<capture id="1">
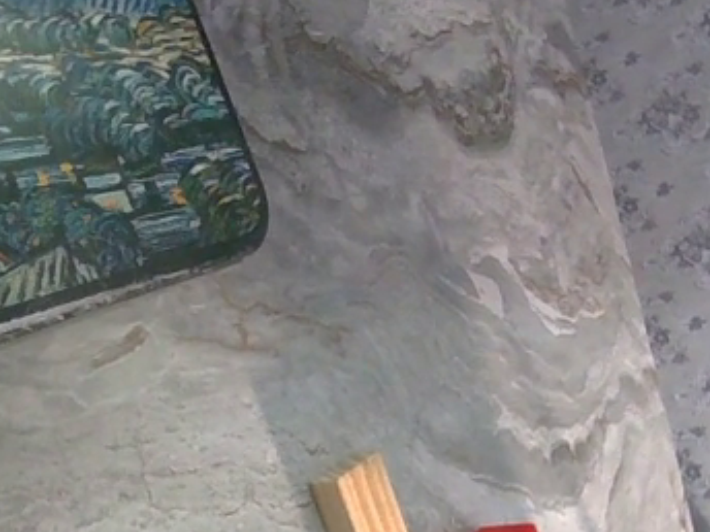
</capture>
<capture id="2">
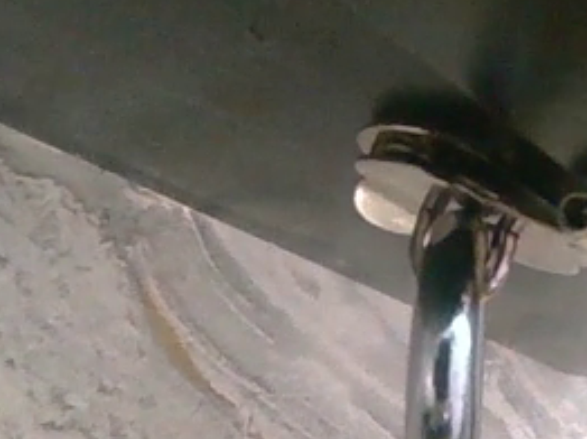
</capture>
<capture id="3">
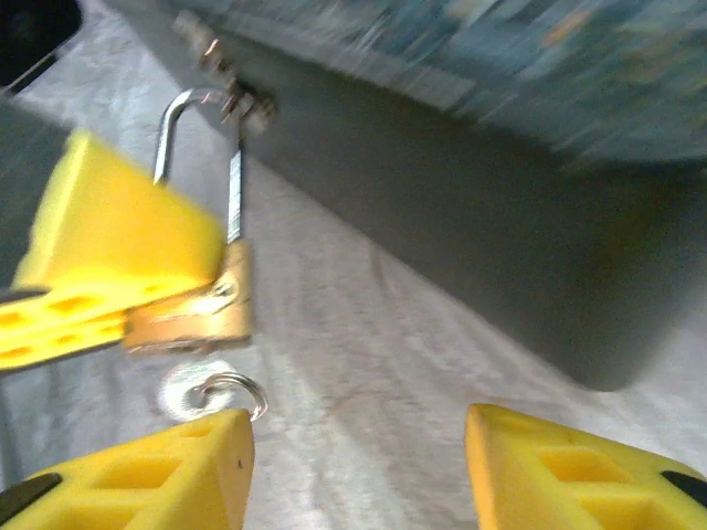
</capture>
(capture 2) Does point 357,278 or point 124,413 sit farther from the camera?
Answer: Point 357,278 is further.
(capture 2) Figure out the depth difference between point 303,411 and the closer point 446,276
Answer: Around 69 mm deeper.
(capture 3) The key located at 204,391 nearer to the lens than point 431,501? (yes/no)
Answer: no
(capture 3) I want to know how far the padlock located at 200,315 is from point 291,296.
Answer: About 82 mm apart.
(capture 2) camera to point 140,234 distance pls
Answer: The depth is 116 mm.
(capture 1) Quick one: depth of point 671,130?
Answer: It's roughly 692 mm from the lens.
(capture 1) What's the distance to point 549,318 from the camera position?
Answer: It's about 487 mm away.
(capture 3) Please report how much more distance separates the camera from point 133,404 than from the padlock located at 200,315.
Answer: Depth difference is 92 mm.
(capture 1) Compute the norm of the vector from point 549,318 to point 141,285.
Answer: Straight line: 369 mm.
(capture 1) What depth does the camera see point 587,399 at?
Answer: 501 mm.
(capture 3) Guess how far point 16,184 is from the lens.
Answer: It's about 83 mm away.
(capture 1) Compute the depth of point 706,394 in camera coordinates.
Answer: Close to 664 mm.
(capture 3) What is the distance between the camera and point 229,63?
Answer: Depth: 111 mm.
